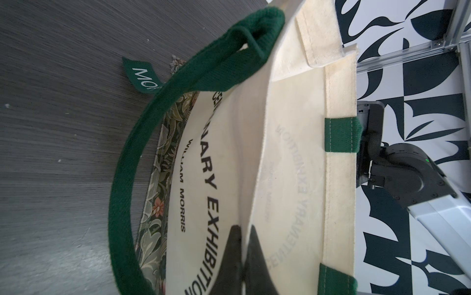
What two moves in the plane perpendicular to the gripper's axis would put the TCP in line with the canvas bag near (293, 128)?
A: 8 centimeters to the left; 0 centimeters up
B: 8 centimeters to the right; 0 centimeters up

B

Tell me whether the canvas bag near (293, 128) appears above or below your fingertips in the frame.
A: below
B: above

B

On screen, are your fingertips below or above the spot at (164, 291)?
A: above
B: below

A

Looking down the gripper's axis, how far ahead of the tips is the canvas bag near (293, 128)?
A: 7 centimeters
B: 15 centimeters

B

